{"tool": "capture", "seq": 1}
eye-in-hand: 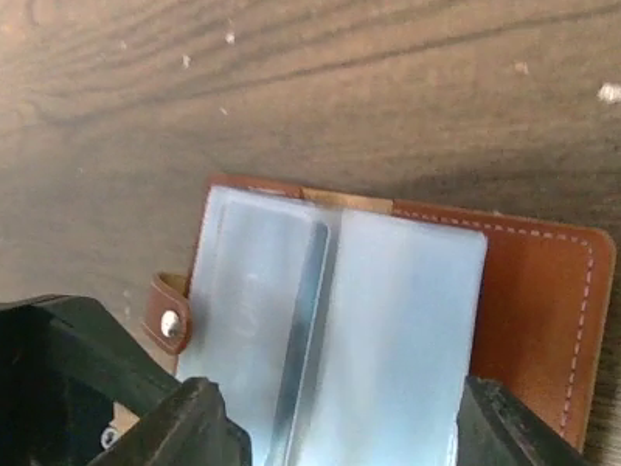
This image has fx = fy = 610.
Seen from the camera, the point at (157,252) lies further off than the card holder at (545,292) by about 14.0 centimeters.
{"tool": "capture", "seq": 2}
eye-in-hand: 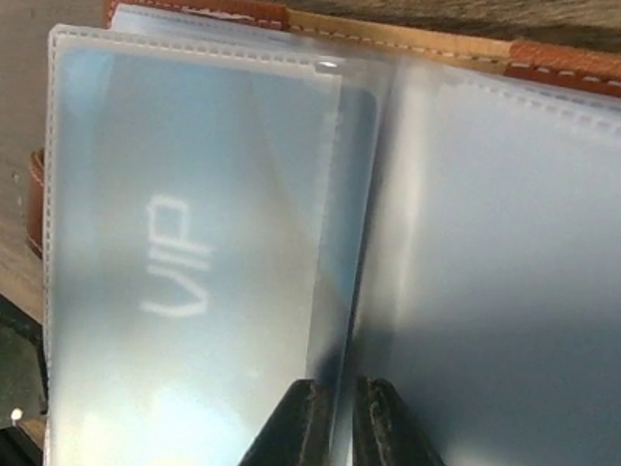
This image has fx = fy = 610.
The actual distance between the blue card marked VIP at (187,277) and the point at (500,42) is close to 6.0 centimeters.
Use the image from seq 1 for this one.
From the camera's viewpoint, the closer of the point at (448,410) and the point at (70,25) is the point at (448,410).
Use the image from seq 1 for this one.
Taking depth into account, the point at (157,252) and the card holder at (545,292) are 18.2 centimeters apart.
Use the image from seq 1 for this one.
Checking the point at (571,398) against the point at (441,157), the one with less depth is the point at (571,398).
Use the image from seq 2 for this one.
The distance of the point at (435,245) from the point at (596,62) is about 3.1 centimeters.
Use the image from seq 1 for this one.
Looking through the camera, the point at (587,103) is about 13.3 centimeters away.
